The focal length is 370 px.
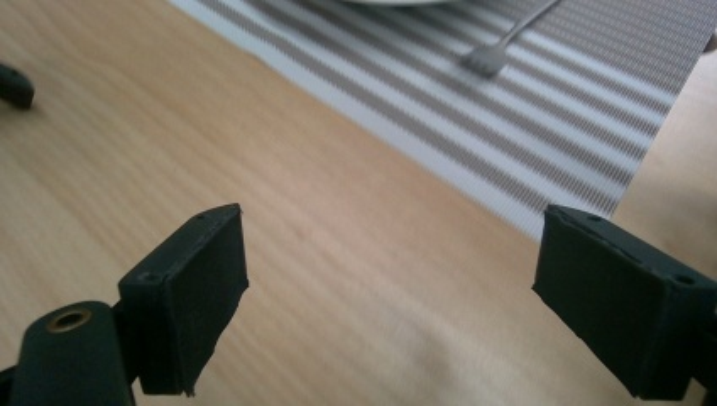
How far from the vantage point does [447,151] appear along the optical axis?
0.205 meters

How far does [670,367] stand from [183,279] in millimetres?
90

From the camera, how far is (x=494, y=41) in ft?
0.836

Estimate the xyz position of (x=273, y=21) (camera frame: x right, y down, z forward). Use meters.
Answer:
(-0.061, -0.130, 0.262)

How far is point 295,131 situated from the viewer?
0.211 metres

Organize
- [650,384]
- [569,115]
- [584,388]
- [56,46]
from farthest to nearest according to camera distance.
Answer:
[56,46], [569,115], [584,388], [650,384]

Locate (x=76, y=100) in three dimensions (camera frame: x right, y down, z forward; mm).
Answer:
(-170, -62, 221)

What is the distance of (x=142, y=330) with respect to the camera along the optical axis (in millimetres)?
64

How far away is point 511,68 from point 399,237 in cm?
14.6

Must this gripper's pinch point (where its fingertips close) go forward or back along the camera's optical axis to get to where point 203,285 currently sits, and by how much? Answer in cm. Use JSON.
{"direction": "back", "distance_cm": 3.8}

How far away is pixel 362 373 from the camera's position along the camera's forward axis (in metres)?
0.149

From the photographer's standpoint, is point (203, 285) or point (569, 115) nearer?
point (203, 285)

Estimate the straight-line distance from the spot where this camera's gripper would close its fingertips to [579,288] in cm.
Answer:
5.2

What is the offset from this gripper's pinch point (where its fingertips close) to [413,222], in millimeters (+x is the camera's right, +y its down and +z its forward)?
(19, 3, 71)

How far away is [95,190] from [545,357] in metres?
0.228

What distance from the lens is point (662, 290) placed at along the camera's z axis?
64 mm

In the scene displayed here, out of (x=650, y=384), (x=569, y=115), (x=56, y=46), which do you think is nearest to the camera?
(x=650, y=384)

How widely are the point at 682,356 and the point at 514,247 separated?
0.113 meters

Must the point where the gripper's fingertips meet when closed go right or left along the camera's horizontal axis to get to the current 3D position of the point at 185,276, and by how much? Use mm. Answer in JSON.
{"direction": "left", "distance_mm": 41}

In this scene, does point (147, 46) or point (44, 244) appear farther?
point (147, 46)

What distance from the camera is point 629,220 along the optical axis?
0.185 m

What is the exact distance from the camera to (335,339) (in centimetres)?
15.5

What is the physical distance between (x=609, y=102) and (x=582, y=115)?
2.4 cm

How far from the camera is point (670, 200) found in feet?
0.627

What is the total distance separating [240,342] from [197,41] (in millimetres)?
204

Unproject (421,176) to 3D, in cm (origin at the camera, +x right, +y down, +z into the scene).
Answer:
(3.4, -1.4, 19.6)

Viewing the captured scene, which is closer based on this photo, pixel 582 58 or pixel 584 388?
pixel 584 388
